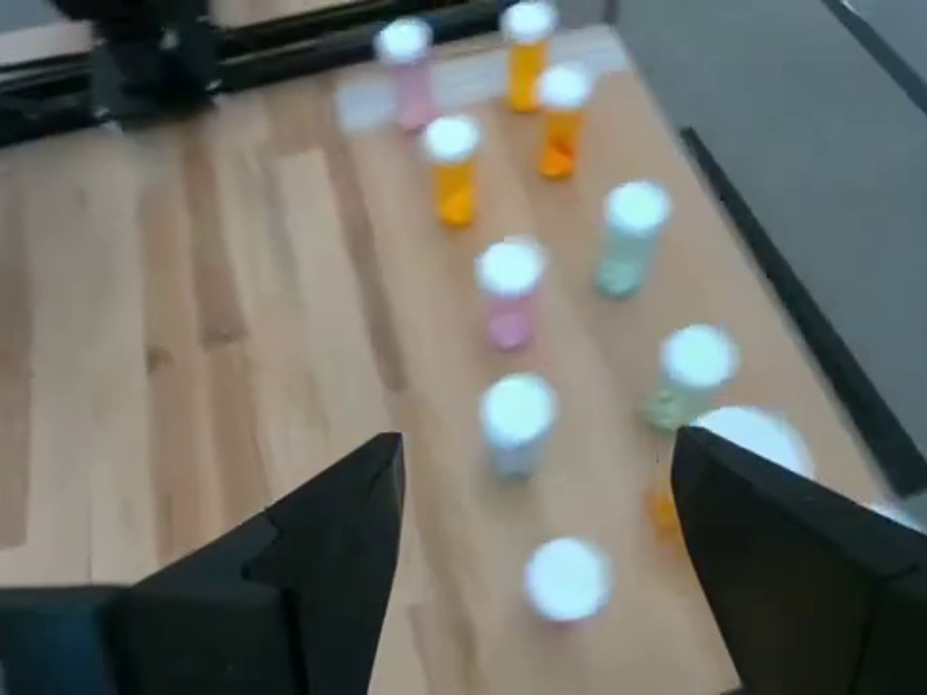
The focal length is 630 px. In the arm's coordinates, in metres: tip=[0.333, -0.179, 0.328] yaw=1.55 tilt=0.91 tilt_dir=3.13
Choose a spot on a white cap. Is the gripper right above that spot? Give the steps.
White cap: at (570, 580)
Where the gripper would land: (516, 618)
Error right in the image ≈ 0.018 m
Error up in the image ≈ 0.004 m
Image right, in the arm's axes = (cos(yaw), sin(yaw)) = (cos(1.55), sin(1.55)) = (0.021, 1.000)
Image up, in the arm's axes = (-sin(yaw), cos(yaw)) = (-1.000, 0.021)
Move = error right × image right + error up × image up = 0.018 × (0.021, 1.000) + 0.004 × (-1.000, 0.021) = (-0.004, 0.018) m
Target = tip + move = (0.333, -0.179) + (-0.004, 0.018) = (0.329, -0.161) m
Distance to move = √((-0.004)² + 0.018²) = 0.018 m
Lined up (within 0.02 m)? 0.018 < 0.02, so yes
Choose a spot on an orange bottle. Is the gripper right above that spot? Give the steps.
Orange bottle: at (564, 89)
Where the gripper would land: (516, 618)
Error right in the image ≈ 0.030 m
Error up in the image ≈ 0.246 m
Image right, in the arm's axes = (cos(yaw), sin(yaw)) = (cos(1.55), sin(1.55)) = (0.021, 1.000)
Image up, in the arm's axes = (-sin(yaw), cos(yaw)) = (-1.000, 0.021)
Move = error right × image right + error up × image up = 0.030 × (0.021, 1.000) + 0.246 × (-1.000, 0.021) = (-0.245, 0.035) m
Target = tip + move = (0.333, -0.179) + (-0.245, 0.035) = (0.088, -0.144) m
Distance to move = √((-0.245)² + 0.035²) = 0.247 m
Lined up (within 0.02 m)? 0.247 ≥ 0.02, so no
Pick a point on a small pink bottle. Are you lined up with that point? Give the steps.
Small pink bottle: at (514, 259)
Where the gripper would land: (516, 618)
Error right in the image ≈ 0.001 m
Error up in the image ≈ 0.138 m
Image right, in the arm's axes = (cos(yaw), sin(yaw)) = (cos(1.55), sin(1.55)) = (0.021, 1.000)
Image up, in the arm's axes = (-sin(yaw), cos(yaw)) = (-1.000, 0.021)
Move = error right × image right + error up × image up = 0.001 × (0.021, 1.000) + 0.138 × (-1.000, 0.021) = (-0.138, 0.004) m
Target = tip + move = (0.333, -0.179) + (-0.138, 0.004) = (0.195, -0.175) m
Distance to move = √((-0.138)² + 0.004²) = 0.138 m
Lined up (within 0.02 m)? 0.138 ≥ 0.02, so no
